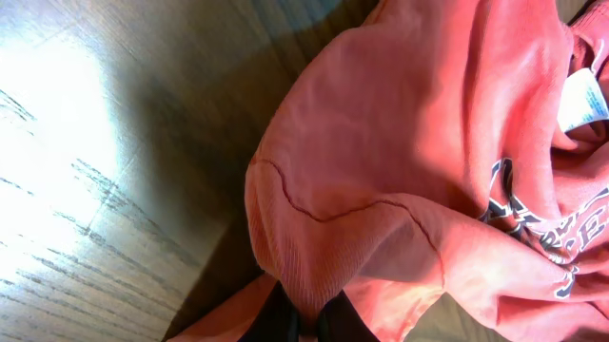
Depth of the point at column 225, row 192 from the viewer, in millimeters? The point at column 225, row 192 appears at a camera distance of 124 mm.
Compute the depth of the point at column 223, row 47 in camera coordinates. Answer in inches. The point at column 223, row 47 has a depth from the camera of 4.0 in.
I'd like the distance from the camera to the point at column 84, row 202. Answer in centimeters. In this image, the depth of the point at column 84, row 202 is roughly 10.3 cm.
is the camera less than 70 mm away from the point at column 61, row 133 nope
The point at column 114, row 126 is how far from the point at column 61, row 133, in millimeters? The estimated distance from the point at column 114, row 126 to the point at column 61, row 133 is 14 mm.
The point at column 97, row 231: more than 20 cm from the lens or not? nope
